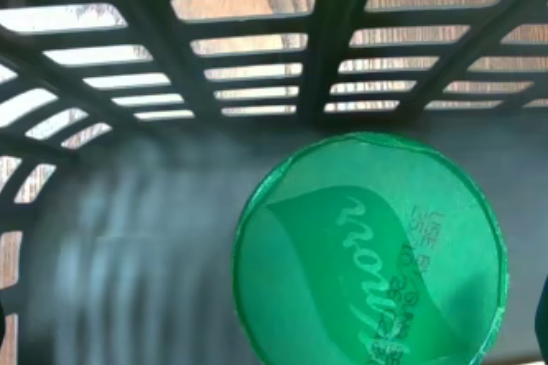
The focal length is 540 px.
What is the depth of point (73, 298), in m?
0.204
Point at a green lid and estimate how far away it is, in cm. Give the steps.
Pixel: (372, 270)
Endpoints: (234, 269), (506, 269)
Span in the image = 506 - 234 = 272 px
True span ≈ 6.4 cm
Depth = focal length · true span / span in the image = 540 · 6.4 / 272 = 12.7 cm
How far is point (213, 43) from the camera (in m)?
0.123
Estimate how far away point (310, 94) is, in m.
0.168
